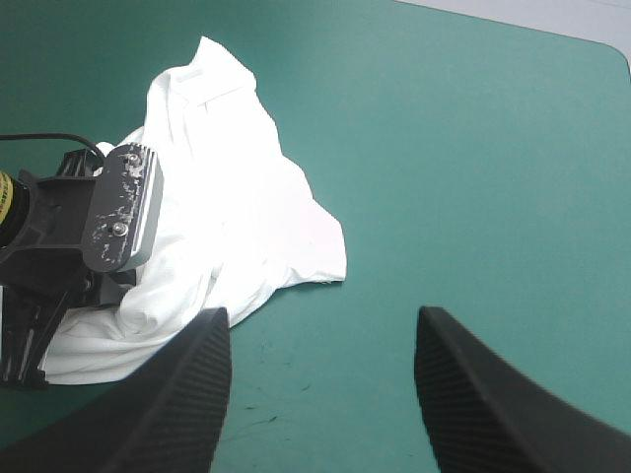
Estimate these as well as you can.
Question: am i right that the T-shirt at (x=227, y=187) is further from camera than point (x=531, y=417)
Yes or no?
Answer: Yes.

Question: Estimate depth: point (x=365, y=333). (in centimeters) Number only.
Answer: 40.6

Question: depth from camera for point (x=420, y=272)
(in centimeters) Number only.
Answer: 44.4

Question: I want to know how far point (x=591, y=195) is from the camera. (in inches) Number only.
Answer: 20.3

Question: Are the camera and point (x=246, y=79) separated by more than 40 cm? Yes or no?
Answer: Yes.

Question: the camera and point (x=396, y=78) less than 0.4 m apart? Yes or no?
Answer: No.

